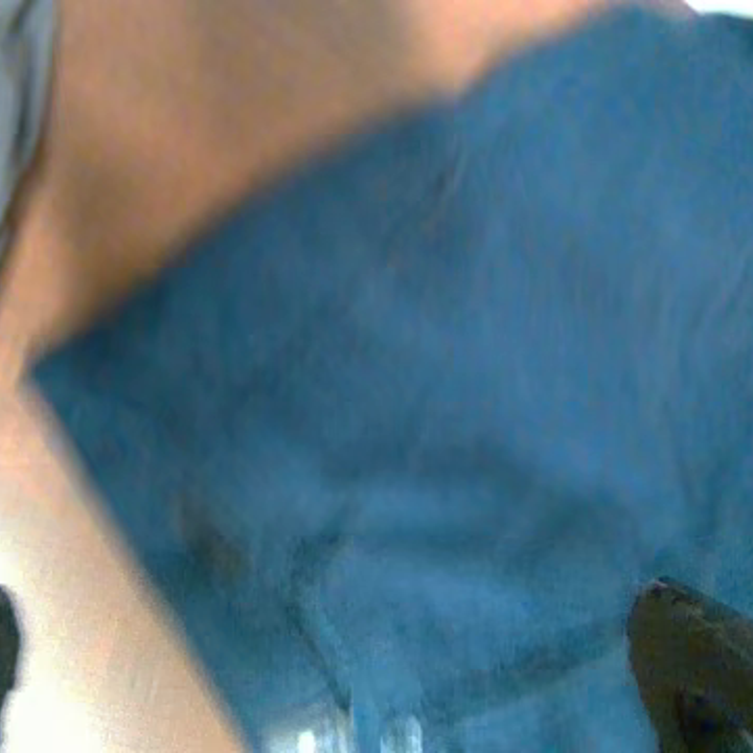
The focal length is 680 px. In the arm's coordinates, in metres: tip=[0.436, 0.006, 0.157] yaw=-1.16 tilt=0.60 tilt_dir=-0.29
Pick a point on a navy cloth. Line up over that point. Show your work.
Navy cloth: at (494, 388)
Going straight down, the gripper lands at: (137, 463)
Offset right in the image ~ 0.156 m
Offset up in the image ~ 0.027 m
Image right, in the arm's axes = (cos(yaw), sin(yaw)) = (cos(-1.16), sin(-1.16)) = (0.399, -0.917)
Image up, in the arm's axes = (-sin(yaw), cos(yaw)) = (0.917, 0.399)
Move = offset right * image right + offset up * image up = 0.156 * (0.399, -0.917) + 0.027 * (0.917, 0.399) = (0.087, -0.132) m
Target = tip + move = (0.436, 0.006) + (0.087, -0.132) = (0.523, -0.126) m
Length of the move = sqrt(0.087**2 + (-0.132)**2) = 0.158 m
Lined up before moving (within 0.02 m)? 0.158 >= 0.02, so no
